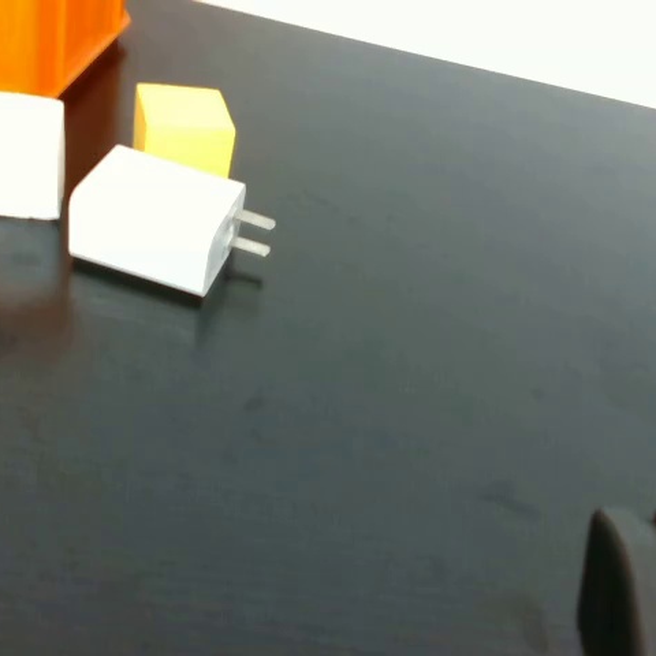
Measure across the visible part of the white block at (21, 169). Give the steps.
Actual size ~ 4.6 cm
Opposite edges: (21, 94), (21, 217)
Size in the image = 217 - 94 = 123 px
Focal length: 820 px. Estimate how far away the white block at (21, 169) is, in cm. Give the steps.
Depth = focal length * actual size / size in the image = 820 * 4.6 / 123 = 30.7 cm
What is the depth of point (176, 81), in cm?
43.0
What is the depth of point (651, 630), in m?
0.083
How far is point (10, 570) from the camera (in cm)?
21.1
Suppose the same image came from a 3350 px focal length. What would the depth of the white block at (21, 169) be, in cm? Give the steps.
Depth = focal length * actual size / size in the image = 3350 * 4.6 / 123 = 125.3 cm
